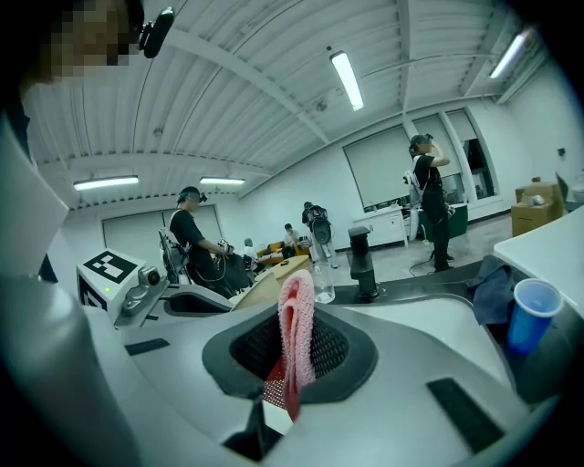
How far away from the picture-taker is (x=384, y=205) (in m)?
2.875

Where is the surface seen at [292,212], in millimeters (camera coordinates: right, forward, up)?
(-18, 4066, 583)

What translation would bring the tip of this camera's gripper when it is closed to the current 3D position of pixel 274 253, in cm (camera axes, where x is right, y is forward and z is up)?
(-57.7, 410.4, -58.4)

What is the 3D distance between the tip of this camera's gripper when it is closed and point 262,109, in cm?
262.4

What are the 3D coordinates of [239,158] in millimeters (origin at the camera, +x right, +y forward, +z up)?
(-1268, 2920, 1764)

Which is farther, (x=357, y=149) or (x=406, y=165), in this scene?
(x=357, y=149)

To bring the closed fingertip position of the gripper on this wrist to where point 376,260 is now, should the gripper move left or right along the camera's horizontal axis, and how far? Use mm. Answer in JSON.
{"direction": "right", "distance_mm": 1503}

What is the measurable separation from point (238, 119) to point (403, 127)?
3548mm

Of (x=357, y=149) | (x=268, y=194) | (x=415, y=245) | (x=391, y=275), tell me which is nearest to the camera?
(x=391, y=275)

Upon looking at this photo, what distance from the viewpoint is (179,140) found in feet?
5.298

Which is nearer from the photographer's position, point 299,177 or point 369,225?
point 369,225

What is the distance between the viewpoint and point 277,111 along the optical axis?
1867mm

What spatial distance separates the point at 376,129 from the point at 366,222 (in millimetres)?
2302

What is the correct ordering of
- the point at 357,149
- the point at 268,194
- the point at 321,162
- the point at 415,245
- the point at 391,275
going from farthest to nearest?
the point at 268,194, the point at 321,162, the point at 357,149, the point at 415,245, the point at 391,275

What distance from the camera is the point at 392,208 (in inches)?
90.81

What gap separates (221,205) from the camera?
448.3 centimetres

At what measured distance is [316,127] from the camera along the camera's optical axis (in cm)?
232.1

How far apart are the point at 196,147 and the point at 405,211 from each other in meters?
4.418

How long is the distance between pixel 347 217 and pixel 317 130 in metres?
2.111

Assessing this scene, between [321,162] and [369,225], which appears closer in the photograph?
[369,225]

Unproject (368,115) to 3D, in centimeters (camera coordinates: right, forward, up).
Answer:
(168.1, 230.2, 262.7)

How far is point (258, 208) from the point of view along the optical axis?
4.673 meters

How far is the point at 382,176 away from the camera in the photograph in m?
2.771

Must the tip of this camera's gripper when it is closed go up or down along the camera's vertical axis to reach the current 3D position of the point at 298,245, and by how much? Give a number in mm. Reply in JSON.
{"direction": "down", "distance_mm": 300}

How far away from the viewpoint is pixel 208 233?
4164mm

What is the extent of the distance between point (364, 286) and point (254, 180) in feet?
15.739

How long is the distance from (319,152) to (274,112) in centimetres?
180.9
